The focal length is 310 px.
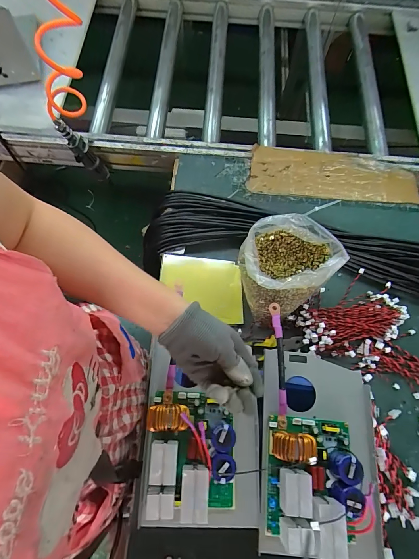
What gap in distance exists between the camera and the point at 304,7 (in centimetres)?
101.3

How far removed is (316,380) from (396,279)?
11.88 inches

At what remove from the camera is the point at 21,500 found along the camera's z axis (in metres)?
0.184

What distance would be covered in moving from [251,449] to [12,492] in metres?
0.355

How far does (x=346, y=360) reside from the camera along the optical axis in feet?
1.942

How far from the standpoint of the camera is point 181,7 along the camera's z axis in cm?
96.2

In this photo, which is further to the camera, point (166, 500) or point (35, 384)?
point (166, 500)

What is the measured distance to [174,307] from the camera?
34.7cm

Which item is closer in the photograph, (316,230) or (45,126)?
(316,230)

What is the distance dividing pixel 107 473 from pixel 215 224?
18.98 inches

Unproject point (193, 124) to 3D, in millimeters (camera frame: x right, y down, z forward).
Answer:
(-55, -529, 1046)

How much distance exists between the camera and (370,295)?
0.628 m

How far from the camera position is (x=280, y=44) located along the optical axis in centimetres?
172.6

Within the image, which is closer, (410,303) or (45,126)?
(410,303)

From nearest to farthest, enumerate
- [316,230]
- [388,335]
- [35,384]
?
[35,384] < [316,230] < [388,335]

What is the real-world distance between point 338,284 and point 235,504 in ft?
1.469

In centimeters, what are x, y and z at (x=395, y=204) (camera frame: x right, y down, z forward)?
(44.1, -17.7, 72.3)

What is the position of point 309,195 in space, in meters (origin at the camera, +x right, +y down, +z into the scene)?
(0.242, -0.204, 0.738)

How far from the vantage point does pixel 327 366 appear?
507mm

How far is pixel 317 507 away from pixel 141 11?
1.353 m

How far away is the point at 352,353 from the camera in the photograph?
0.583m

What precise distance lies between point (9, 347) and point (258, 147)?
2.342 feet

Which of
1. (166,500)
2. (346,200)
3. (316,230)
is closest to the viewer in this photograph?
(166,500)
